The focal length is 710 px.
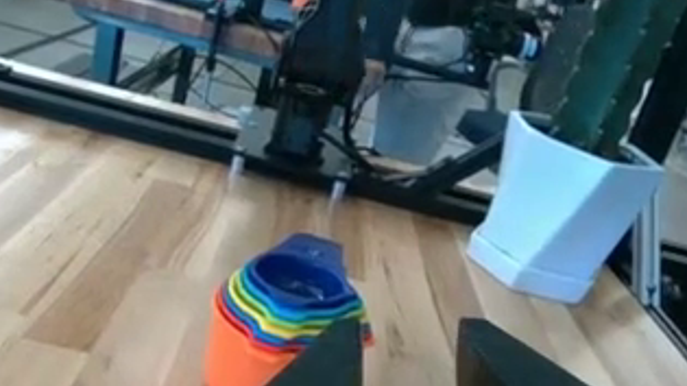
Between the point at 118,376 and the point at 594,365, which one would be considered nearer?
the point at 118,376

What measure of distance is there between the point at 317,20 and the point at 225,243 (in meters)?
0.23

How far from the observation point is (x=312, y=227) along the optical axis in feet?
2.13

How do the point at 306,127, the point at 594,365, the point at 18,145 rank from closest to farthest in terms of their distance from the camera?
the point at 594,365, the point at 18,145, the point at 306,127

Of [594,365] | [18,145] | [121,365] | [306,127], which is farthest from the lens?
[306,127]

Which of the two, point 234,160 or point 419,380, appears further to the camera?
point 234,160

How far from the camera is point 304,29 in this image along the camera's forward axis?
678 millimetres

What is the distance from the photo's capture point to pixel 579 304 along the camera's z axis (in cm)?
64.5

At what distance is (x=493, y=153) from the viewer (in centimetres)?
75.3

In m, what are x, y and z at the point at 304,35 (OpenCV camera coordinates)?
(-0.037, -0.149, 0.682)

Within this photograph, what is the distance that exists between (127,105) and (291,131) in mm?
195

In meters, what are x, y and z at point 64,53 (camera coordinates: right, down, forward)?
(-1.489, -0.742, 3.829)

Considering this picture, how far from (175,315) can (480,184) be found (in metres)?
0.47

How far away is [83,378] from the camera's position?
36.9 cm

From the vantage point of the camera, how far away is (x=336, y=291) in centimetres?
38.9

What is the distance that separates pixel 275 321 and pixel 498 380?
270 millimetres

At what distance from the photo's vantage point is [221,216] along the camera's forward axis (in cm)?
61.7

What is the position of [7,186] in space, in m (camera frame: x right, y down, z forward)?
(-0.265, -0.005, 0.561)

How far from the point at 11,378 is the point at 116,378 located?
0.05m

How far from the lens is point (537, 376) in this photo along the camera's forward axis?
0.08 metres

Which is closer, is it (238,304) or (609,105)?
(238,304)

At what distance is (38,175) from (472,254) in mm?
396

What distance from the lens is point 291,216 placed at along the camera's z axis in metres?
0.66
